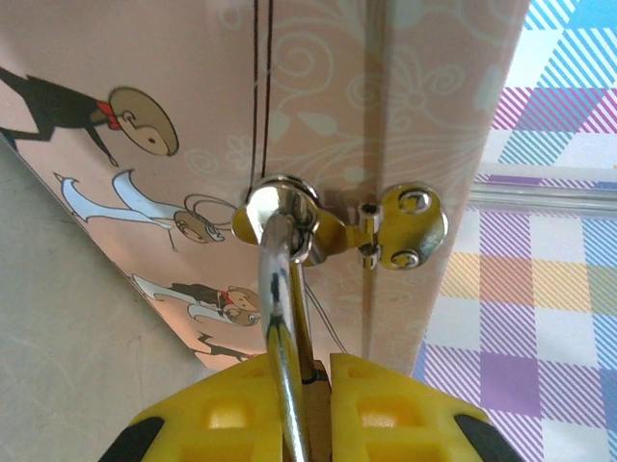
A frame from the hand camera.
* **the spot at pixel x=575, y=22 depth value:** 415 millimeters.
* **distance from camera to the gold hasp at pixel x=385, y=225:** 76 millimeters.
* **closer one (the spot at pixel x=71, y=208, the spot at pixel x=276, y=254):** The spot at pixel x=276, y=254.
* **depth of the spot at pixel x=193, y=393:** 71 millimeters.
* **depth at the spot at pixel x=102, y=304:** 109 millimeters.
